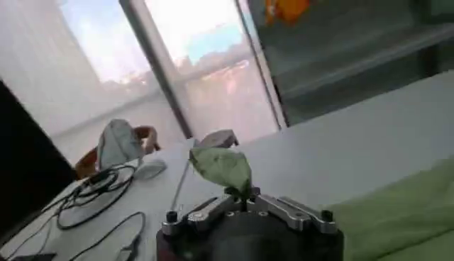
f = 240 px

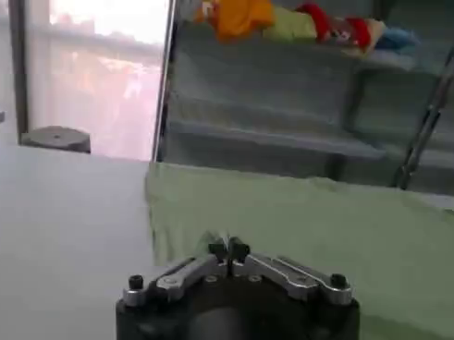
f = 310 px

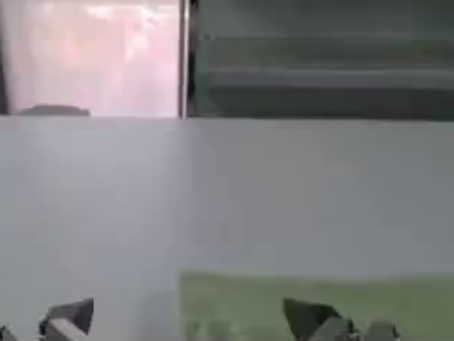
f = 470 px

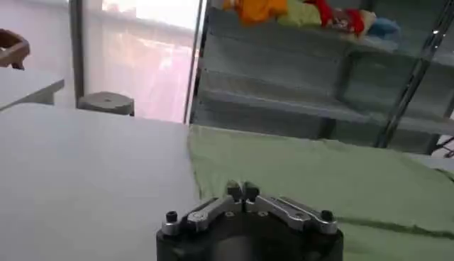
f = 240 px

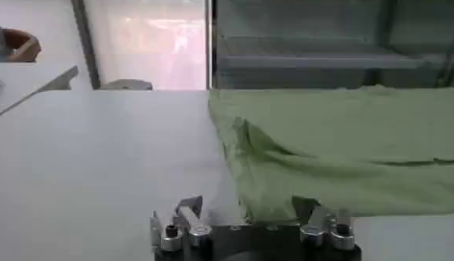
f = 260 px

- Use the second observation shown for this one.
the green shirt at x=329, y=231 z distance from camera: 0.5 metres.
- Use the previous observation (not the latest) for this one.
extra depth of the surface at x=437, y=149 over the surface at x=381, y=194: 1.5 metres.
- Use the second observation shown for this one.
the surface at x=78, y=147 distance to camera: 1.4 metres.
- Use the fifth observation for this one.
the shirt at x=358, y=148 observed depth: 0.3 metres.
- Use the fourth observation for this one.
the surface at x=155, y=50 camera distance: 1.5 metres.
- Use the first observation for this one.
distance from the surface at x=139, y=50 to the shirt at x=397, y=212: 1.8 metres.
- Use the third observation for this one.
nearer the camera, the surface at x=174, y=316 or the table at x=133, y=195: The surface at x=174, y=316.
